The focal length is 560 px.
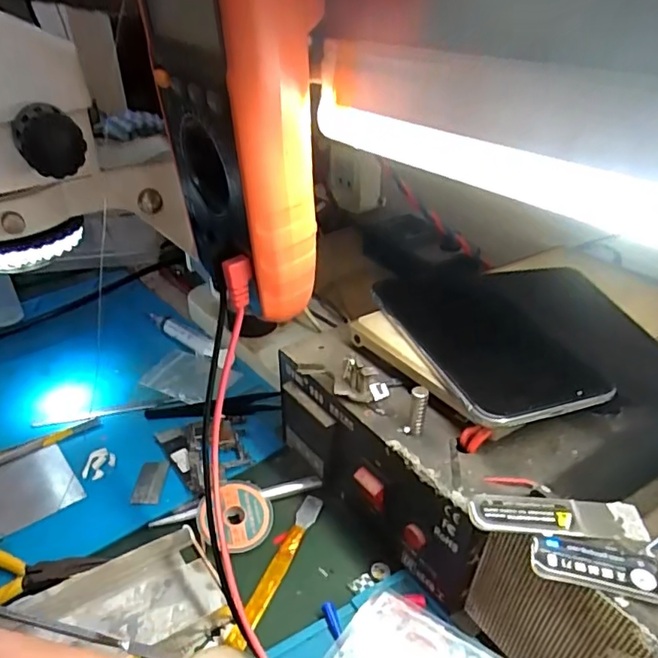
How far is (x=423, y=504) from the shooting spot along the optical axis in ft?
0.876

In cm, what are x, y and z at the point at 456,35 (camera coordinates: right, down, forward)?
(5.5, -12.7, 27.6)

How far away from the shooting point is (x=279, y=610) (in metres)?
0.288

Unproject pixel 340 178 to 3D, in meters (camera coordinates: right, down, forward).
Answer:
(0.010, -0.181, 0.739)

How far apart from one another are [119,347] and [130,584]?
0.837ft

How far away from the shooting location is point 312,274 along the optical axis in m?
0.282

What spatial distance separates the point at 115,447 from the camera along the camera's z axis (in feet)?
1.286

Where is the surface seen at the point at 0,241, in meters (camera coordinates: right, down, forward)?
(-0.192, -0.050, 0.319)

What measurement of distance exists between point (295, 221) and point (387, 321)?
10.1 centimetres

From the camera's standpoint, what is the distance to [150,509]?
340mm

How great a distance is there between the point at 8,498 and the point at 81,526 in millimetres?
65

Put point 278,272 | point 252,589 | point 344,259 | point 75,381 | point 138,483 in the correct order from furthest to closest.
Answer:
point 344,259 → point 75,381 → point 138,483 → point 252,589 → point 278,272

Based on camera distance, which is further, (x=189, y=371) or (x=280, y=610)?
(x=189, y=371)

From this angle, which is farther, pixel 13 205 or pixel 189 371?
pixel 189 371

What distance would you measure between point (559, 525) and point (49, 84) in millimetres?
314

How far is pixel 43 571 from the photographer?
29.2 centimetres

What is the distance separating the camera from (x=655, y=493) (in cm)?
35.8

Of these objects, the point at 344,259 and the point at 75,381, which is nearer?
the point at 75,381

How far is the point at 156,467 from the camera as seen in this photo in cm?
37.5

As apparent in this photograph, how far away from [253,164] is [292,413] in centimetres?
15.7

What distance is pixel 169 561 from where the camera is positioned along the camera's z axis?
12.25 inches

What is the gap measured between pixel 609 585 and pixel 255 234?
199 mm

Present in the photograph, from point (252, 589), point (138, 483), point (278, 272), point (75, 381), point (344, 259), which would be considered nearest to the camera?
point (278, 272)
